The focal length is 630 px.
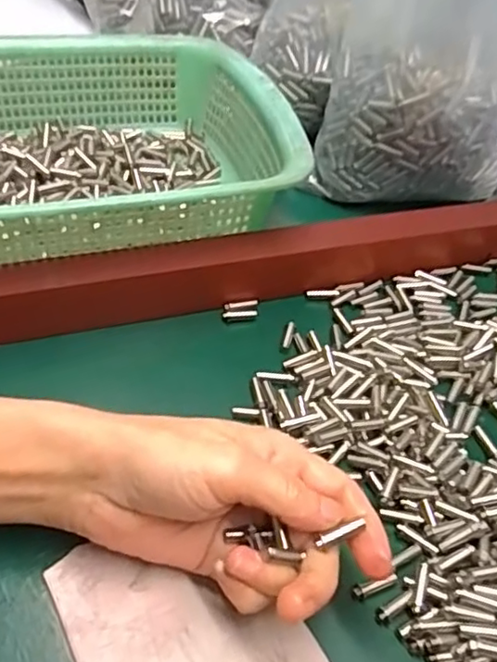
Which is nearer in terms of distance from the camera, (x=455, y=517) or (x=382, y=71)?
(x=455, y=517)

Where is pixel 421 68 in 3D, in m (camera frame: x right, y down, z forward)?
(0.121, -0.185, 0.442)

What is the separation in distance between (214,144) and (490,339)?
266 mm

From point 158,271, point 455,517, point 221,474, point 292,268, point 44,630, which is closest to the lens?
point 221,474

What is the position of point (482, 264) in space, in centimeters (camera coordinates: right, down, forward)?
(16.7, -4.7, 44.9)

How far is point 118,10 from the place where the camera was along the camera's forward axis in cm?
63.2

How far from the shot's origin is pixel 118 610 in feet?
0.858

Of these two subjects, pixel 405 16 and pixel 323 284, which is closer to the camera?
pixel 323 284

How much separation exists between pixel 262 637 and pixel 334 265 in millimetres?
231

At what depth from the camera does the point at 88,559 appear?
0.275 m

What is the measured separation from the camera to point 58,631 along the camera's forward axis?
254mm

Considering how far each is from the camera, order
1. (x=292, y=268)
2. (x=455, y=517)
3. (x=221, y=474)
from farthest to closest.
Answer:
(x=292, y=268)
(x=455, y=517)
(x=221, y=474)

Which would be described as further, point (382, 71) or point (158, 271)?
point (382, 71)

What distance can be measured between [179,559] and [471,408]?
0.187 meters

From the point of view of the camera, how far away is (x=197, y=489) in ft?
0.756

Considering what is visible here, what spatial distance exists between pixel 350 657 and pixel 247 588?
0.057 meters

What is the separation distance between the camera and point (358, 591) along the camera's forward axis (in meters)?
0.276

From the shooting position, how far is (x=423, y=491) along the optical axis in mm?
307

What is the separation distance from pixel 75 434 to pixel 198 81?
35.6 cm

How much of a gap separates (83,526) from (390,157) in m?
0.329

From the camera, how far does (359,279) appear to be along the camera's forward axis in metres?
0.423

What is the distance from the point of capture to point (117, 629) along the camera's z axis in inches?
10.09

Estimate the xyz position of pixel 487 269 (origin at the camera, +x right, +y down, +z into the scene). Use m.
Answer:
(0.169, -0.043, 0.445)
